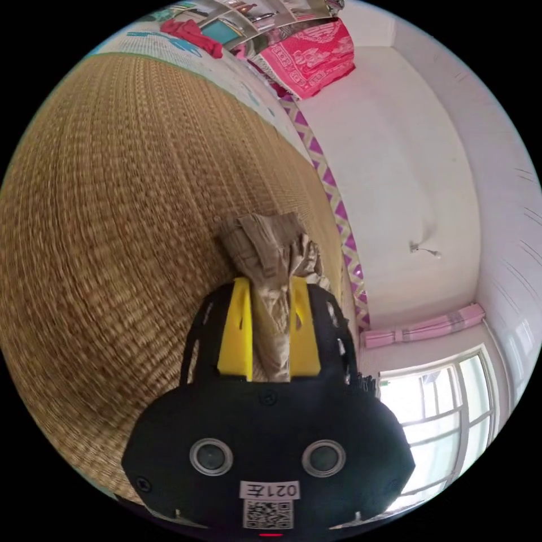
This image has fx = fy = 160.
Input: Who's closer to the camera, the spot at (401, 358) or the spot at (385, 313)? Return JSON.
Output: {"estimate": "spot at (401, 358)"}
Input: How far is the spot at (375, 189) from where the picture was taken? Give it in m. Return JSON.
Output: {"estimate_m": 1.92}
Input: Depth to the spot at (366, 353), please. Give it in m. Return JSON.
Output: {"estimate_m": 2.63}
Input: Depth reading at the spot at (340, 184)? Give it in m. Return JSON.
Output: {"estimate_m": 2.10}
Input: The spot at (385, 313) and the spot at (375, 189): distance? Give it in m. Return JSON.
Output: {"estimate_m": 2.36}
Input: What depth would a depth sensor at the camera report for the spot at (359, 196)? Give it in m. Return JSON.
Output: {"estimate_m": 2.08}
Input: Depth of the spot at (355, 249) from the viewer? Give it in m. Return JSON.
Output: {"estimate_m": 2.49}
